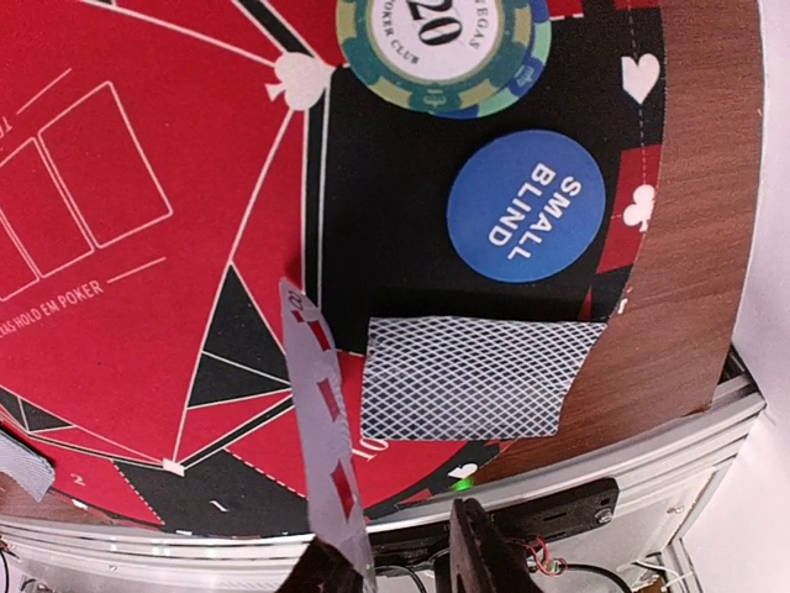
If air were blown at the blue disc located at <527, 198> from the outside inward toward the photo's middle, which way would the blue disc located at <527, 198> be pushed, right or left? left
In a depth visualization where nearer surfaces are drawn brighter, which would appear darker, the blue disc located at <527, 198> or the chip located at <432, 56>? the blue disc
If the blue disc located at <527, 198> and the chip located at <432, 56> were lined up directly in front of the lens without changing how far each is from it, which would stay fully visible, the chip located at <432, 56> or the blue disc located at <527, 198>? the chip
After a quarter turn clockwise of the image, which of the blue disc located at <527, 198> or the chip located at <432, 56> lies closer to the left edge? the blue disc
